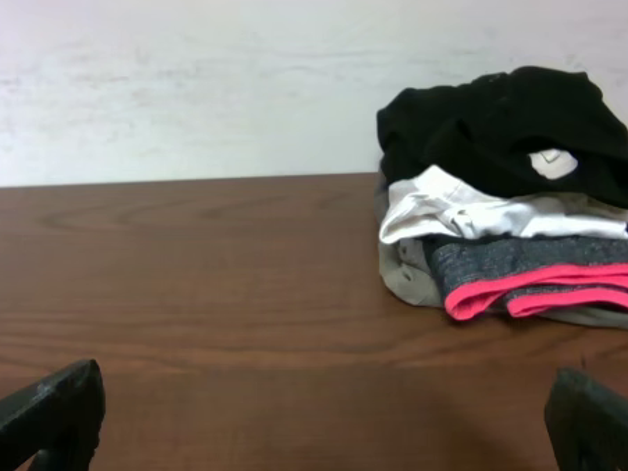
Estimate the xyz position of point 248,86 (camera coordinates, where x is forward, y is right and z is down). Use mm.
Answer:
(562, -82, -185)

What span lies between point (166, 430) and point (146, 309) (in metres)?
0.131

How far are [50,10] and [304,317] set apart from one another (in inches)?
18.54

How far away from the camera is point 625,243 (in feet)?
1.041

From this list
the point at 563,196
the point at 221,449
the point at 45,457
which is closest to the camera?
the point at 45,457

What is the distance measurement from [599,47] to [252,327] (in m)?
0.517

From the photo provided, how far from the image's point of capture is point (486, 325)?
0.345 meters

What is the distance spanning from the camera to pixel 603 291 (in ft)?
0.981

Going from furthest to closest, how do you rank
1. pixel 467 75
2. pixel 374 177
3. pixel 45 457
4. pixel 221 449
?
pixel 374 177 → pixel 467 75 → pixel 221 449 → pixel 45 457

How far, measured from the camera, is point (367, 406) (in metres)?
0.289

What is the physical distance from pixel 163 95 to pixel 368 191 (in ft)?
0.937

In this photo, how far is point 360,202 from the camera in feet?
1.772

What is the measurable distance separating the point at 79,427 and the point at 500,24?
57.7 centimetres

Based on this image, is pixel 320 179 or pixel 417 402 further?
pixel 320 179

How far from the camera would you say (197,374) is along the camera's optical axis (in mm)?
321

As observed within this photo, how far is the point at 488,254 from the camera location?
31.7 centimetres

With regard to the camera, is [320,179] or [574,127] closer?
[574,127]

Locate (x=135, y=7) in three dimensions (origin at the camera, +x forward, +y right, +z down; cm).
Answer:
(52.2, -20.6, -26.3)

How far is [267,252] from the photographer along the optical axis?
45.5 cm

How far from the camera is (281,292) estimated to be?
1.304 feet

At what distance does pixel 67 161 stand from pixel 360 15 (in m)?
0.432

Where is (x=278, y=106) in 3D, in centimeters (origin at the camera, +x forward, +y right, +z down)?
(57.3, -4.5, -16.4)
